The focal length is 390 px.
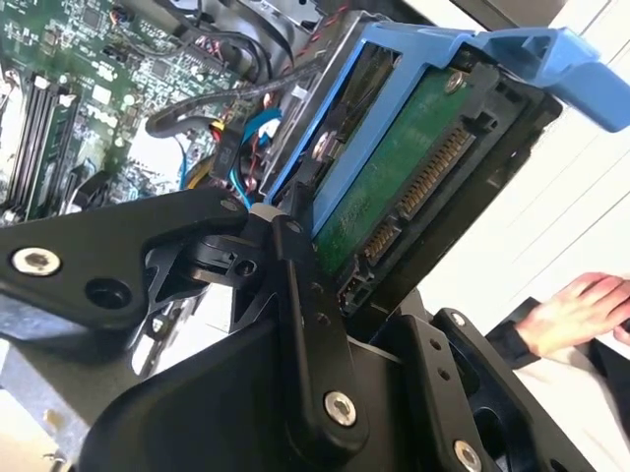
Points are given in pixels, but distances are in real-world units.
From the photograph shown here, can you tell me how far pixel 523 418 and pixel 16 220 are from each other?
45.4 cm

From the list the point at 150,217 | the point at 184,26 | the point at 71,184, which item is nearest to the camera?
the point at 150,217

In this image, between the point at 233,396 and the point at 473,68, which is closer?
the point at 233,396

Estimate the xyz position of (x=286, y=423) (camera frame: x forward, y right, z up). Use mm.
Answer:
(67, -5, -33)

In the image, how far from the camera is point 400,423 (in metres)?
0.080

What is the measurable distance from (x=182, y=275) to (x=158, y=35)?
0.283m

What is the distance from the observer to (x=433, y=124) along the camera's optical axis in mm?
100

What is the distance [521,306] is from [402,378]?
0.465 metres

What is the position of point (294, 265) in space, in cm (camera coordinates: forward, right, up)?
(9.7, -0.5, -0.8)

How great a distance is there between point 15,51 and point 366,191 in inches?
14.05

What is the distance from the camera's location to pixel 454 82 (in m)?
0.098

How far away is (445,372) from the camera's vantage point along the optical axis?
0.297 feet

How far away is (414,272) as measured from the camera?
0.107 m

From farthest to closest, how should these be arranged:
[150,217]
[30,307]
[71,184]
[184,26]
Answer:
1. [71,184]
2. [184,26]
3. [150,217]
4. [30,307]

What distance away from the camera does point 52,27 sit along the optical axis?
1.016 ft

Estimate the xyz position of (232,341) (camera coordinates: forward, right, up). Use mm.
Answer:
(78, -16, -22)

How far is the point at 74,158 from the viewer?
362mm

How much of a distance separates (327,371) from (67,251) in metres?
0.053

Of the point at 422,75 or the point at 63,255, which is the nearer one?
the point at 63,255

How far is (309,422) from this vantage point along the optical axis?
6.2 centimetres

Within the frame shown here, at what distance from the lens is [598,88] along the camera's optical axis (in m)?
0.075

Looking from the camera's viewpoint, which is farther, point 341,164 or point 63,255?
point 341,164
